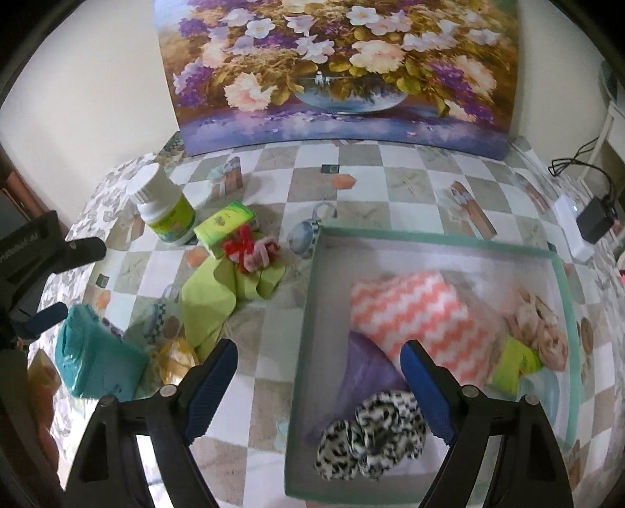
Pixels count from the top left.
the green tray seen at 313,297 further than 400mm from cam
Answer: no
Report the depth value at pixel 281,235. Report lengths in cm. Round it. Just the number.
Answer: 26
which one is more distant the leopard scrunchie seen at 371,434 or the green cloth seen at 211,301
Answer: green cloth
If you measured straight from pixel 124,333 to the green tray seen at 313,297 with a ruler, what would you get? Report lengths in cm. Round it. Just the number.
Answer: 24
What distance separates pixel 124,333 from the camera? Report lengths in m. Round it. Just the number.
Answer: 0.22
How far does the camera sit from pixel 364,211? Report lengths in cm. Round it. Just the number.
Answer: 26
